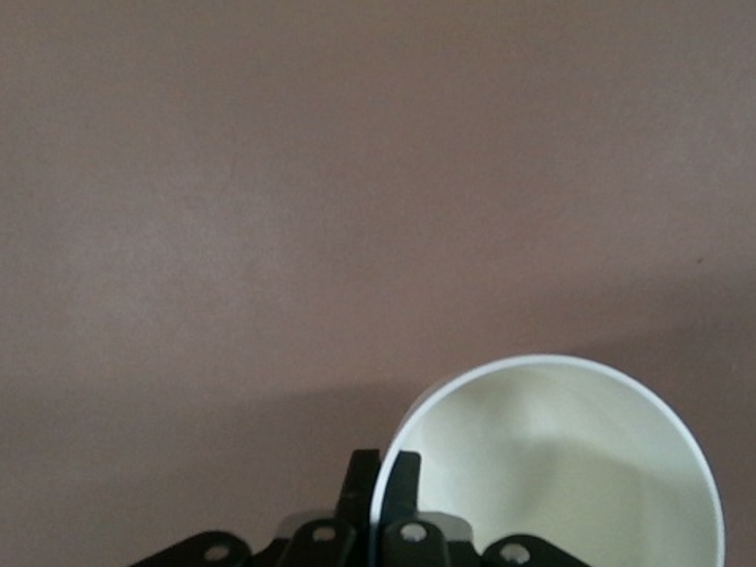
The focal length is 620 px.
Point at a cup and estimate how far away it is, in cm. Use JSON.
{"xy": [555, 449], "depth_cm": 19.9}
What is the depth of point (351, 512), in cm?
13.0
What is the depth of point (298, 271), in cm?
27.5
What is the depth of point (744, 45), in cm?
26.9
